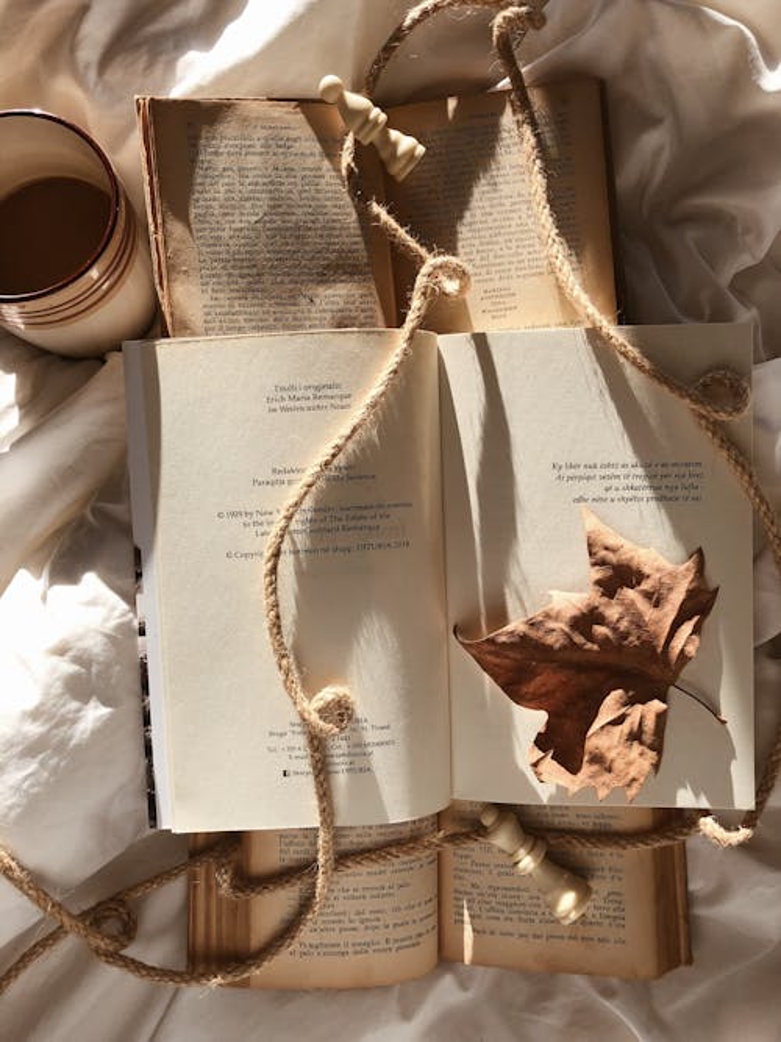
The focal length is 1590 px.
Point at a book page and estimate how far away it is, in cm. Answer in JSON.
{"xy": [327, 574], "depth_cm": 66.2}
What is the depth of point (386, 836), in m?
0.69
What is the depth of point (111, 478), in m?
0.72
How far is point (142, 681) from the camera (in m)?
0.69
